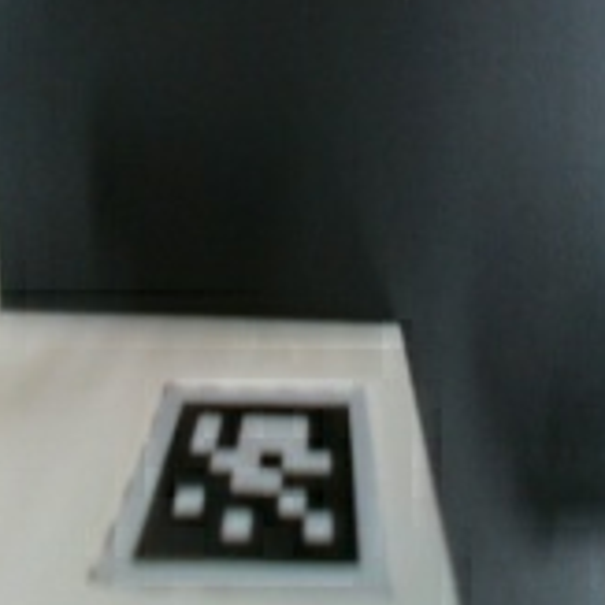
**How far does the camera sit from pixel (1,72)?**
8.1 cm.

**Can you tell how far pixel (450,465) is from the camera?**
8.8 cm.

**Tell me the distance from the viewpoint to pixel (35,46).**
8.0 cm.

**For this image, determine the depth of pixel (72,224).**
8.4 cm.

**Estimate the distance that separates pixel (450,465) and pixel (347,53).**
3.8 cm.

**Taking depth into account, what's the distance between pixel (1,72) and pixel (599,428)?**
9.0 cm.

